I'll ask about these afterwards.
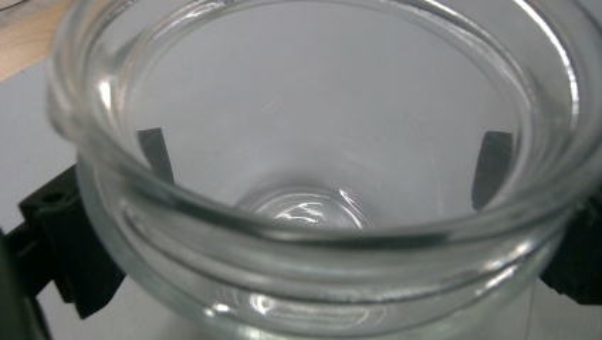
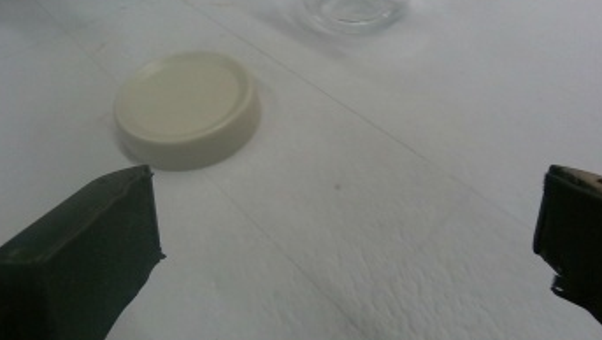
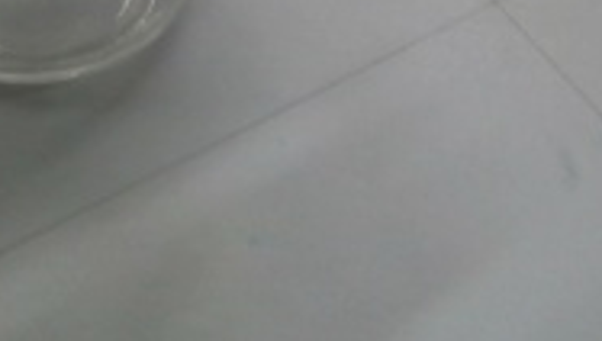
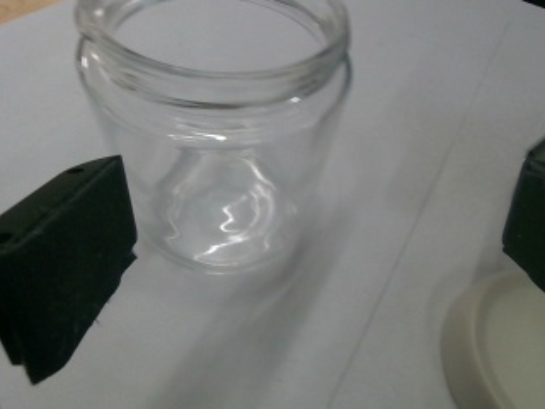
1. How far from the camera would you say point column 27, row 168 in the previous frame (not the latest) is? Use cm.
around 15.2 cm
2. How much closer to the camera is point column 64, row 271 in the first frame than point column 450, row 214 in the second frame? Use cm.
13.0 cm
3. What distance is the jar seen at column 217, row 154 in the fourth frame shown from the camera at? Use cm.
around 21.1 cm
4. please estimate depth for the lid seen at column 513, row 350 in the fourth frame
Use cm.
around 14.2 cm
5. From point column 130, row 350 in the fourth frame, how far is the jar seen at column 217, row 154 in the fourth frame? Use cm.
around 10.9 cm
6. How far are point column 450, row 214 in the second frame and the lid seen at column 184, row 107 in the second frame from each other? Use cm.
around 15.5 cm
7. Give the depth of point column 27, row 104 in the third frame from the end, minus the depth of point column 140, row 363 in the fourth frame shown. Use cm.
10.6 cm
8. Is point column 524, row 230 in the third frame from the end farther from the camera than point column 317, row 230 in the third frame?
yes
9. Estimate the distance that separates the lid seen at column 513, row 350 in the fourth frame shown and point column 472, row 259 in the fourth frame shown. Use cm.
around 5.5 cm
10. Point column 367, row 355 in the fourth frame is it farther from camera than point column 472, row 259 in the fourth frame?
no
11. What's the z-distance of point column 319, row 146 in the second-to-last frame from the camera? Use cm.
around 16.8 cm
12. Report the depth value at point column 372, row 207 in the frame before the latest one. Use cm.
around 16.3 cm
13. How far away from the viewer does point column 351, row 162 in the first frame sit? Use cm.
around 16.2 cm
